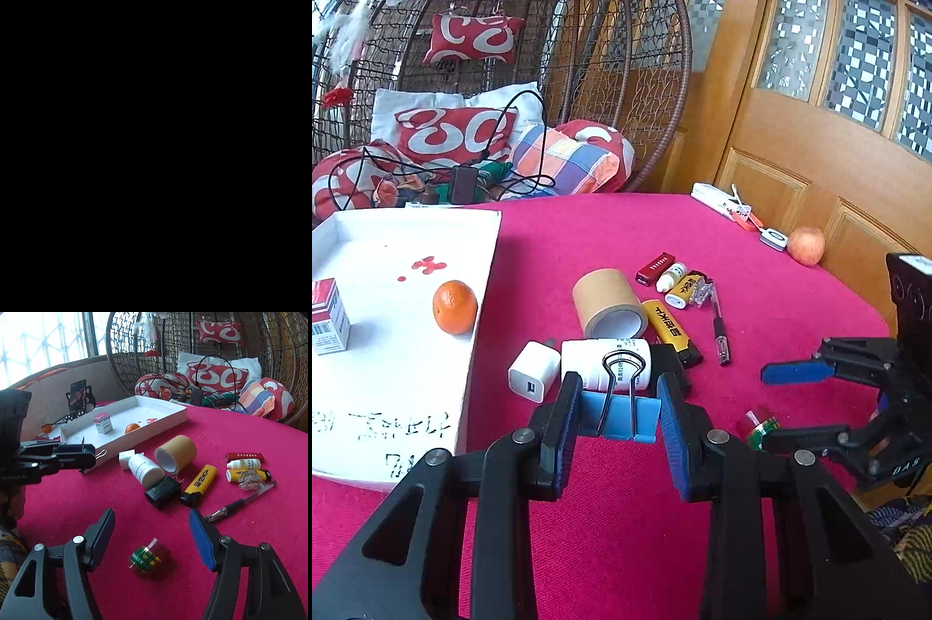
Q: Can you tell how far the red-and-green canister at (147, 558) is from the camera (cm)? Roughly is fine. Format: JSON
A: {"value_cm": 12}
Q: Work out which of the spot at pixel (173, 594) and the spot at pixel (105, 574) is closer to the camera. Format: JSON
A: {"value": "spot at pixel (173, 594)"}
Q: What's the distance to the spot at pixel (74, 385) from the camera position (cm)? Roughly is fine. Format: JSON
A: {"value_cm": 45}
Q: From where this photo was taken, how far away is the spot at pixel (174, 540) (cm)? Roughly is fine. Format: JSON
A: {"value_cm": 15}
Q: Please report the distance between the lens and the spot at pixel (37, 493). (in cm) Roughly is fine. Format: JSON
A: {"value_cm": 23}
